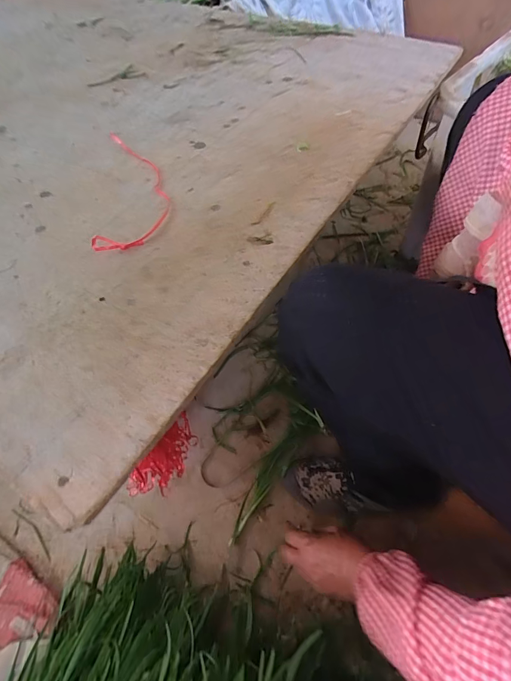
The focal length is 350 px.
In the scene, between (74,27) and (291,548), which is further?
(74,27)

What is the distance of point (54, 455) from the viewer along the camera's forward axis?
0.812 ft

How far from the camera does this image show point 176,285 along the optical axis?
34.0 centimetres

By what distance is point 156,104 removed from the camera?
554 millimetres

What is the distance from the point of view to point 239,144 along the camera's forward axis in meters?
0.482

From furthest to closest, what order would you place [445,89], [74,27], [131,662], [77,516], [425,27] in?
[425,27] > [74,27] > [445,89] > [131,662] > [77,516]

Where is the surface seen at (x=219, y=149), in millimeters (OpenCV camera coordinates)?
(-48, -258, 471)

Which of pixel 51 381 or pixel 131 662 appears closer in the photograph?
pixel 51 381

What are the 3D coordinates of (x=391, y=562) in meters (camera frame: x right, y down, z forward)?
(0.135, 0.220, 0.347)

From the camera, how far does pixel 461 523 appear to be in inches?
20.99

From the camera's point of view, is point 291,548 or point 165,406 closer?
point 165,406

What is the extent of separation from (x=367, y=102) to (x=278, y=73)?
0.581ft

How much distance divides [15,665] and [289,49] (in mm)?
1057

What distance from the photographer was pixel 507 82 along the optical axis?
1.289 ft

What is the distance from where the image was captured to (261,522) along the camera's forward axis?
1.846ft

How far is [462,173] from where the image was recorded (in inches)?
17.35

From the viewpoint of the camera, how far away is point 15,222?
40.3 cm

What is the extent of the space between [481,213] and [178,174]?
1.179ft

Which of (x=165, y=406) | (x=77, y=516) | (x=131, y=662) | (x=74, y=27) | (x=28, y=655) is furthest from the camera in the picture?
(x=74, y=27)

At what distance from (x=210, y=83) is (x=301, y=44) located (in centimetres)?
21.3

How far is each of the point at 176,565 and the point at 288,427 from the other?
277 mm

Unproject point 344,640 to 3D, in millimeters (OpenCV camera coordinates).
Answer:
(120, 404, 471)

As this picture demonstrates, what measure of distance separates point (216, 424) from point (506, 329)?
1.679 feet
